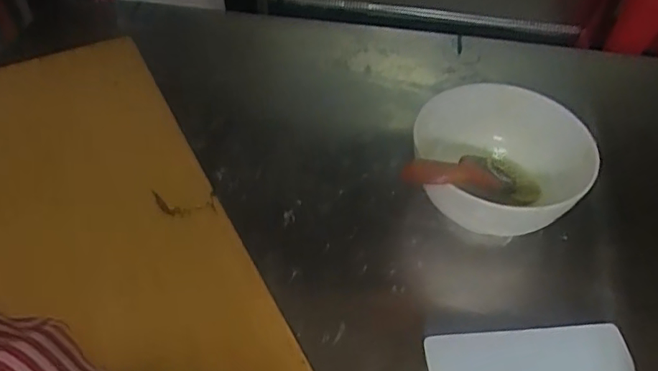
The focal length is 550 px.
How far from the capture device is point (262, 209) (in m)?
0.52

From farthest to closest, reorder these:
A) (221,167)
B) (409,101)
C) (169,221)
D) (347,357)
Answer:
(409,101) → (221,167) → (169,221) → (347,357)

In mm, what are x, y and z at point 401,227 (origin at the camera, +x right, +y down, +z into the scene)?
(66, 38, 500)

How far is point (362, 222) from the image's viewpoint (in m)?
0.50

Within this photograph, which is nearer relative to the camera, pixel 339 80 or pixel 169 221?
pixel 169 221

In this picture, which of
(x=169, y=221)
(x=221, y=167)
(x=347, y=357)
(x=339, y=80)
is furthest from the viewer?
(x=339, y=80)

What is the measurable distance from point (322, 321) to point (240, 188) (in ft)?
0.54

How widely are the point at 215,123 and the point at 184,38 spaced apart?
0.571ft

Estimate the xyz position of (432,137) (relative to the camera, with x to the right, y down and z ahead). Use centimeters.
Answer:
(9.8, -4.5, 52.1)

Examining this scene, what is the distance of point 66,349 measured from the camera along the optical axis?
0.25 m

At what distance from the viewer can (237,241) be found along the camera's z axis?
49.0cm

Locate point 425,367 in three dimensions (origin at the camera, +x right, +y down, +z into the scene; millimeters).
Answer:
(71, 135, 409)

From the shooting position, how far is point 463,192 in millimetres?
417

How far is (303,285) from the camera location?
0.46 meters

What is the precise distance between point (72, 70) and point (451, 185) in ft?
1.54

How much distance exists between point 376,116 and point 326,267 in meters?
0.21

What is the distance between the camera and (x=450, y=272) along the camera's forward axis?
1.583ft

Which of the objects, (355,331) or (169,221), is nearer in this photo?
(355,331)

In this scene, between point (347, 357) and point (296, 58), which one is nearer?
point (347, 357)

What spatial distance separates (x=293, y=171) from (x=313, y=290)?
133 millimetres

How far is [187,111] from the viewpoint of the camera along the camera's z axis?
68.6 centimetres

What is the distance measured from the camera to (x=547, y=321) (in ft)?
1.45

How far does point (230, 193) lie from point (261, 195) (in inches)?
1.20
